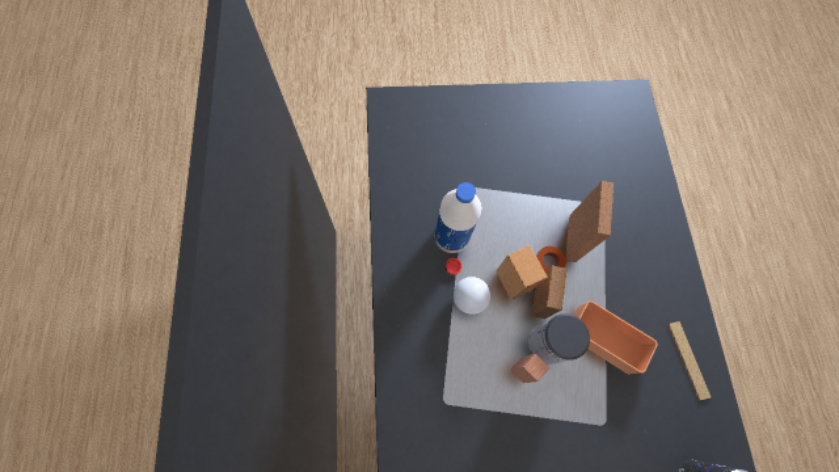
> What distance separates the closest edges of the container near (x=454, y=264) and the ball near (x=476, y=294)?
Around 0.023 m.
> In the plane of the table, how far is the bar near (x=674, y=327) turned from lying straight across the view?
Around 77°.
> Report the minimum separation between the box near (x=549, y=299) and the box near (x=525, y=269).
Around 0.008 m.
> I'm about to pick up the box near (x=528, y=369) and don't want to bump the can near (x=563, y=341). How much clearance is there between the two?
Around 0.017 m.
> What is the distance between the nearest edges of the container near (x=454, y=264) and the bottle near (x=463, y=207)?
Around 0.014 m.
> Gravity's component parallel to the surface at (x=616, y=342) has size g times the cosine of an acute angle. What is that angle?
Around 90°.
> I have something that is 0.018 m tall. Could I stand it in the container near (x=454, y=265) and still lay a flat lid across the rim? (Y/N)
N.
